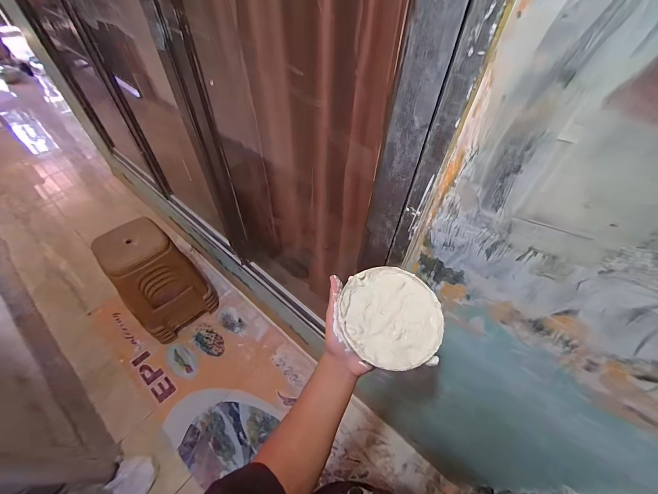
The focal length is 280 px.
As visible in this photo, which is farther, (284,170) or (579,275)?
(284,170)

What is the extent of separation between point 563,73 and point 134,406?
178.5 cm

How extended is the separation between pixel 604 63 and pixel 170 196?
176.8 cm

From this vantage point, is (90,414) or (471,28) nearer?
(471,28)

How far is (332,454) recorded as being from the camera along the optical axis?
1261mm

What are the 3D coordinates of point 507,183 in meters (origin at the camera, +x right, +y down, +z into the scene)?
(0.232, -0.083, 0.366)

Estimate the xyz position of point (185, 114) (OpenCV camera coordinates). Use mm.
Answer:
(-447, -412, 874)

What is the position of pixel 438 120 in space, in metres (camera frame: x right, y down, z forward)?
(0.149, -0.171, 0.382)

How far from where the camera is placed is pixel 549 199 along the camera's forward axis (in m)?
0.345

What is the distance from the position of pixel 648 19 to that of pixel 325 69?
60.0cm

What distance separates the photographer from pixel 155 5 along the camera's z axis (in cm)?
67.1

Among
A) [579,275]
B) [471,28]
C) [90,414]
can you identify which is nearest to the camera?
[471,28]

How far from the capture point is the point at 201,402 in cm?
135.3

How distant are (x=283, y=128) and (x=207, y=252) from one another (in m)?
1.066

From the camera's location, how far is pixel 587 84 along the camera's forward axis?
267 millimetres

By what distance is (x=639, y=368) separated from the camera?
0.387 m

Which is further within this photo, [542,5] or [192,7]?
[192,7]

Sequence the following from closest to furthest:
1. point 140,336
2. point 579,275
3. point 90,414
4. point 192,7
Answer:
point 579,275, point 192,7, point 90,414, point 140,336

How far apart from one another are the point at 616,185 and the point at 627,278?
0.406 feet

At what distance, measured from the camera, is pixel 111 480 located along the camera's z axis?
3.547ft

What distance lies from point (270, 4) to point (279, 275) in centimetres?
131.5

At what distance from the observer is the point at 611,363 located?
410mm

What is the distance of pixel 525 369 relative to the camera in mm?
540
